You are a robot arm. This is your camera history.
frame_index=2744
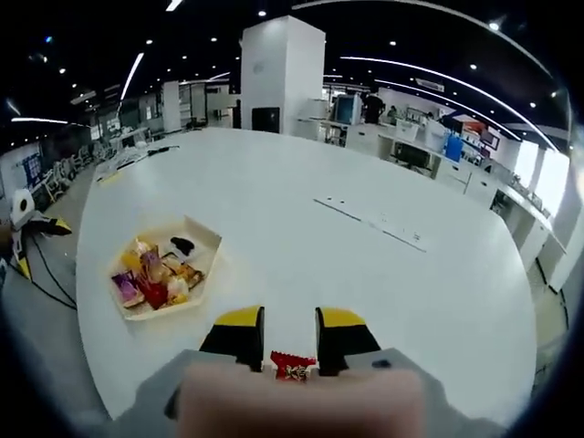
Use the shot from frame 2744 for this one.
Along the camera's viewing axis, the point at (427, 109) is 4344 mm out.
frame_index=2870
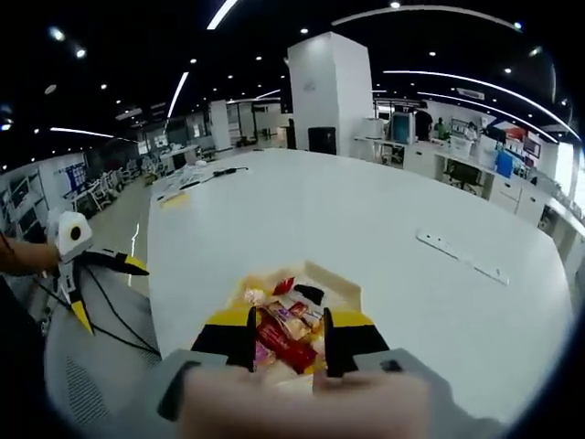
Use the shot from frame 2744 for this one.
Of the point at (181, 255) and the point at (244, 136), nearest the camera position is the point at (181, 255).
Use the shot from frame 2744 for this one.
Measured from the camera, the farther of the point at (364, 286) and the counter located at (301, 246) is the counter located at (301, 246).
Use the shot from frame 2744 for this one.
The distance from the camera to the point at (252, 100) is 2713 mm.
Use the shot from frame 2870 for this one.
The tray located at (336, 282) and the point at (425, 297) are 169 mm apart.
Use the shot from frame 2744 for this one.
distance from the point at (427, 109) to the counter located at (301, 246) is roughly 7150 mm
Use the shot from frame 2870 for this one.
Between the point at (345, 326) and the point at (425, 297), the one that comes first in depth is the point at (345, 326).
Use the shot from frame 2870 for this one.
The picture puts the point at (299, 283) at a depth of 303 mm.
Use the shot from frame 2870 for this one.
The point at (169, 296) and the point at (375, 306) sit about 377 mm from each other.
